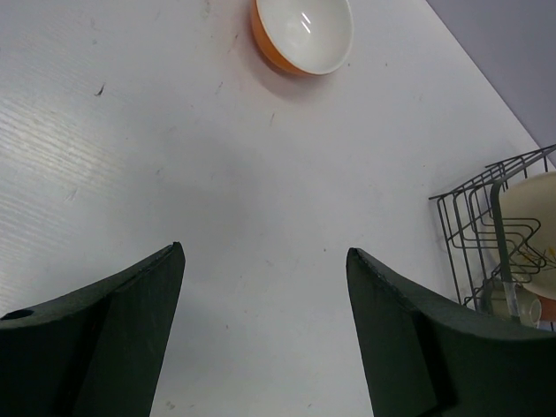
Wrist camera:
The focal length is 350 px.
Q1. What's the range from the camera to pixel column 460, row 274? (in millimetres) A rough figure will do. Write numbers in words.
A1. five hundred fifty-two millimetres

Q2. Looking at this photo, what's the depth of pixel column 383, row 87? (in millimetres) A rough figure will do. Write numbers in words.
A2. four hundred sixty-seven millimetres

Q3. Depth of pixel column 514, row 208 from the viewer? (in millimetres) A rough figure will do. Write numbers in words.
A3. five hundred nineteen millimetres

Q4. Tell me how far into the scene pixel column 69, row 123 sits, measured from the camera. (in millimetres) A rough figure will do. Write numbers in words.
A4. two hundred seventy-three millimetres

